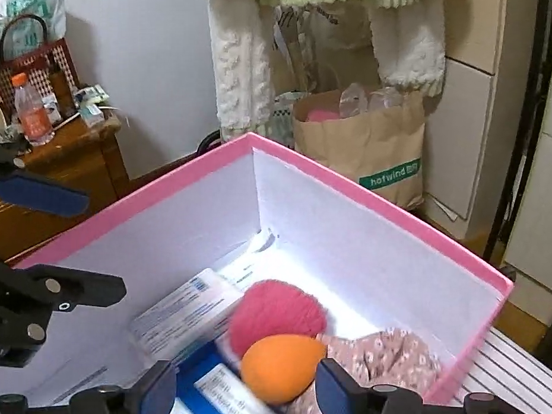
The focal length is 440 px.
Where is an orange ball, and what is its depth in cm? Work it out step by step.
Position in the image: (279, 367)
Endpoints: (259, 398), (299, 335)
Apparent size = sqrt((299 - 259)**2 + (398 - 335)**2) = 75 px
Physical size ~ 4.5 cm
Distance from the camera = focal length * physical size / apparent size = 440 * 4.5 / 75 = 26.4 cm
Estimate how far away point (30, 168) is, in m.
0.880
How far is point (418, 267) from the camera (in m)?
0.239
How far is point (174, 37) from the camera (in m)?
1.232
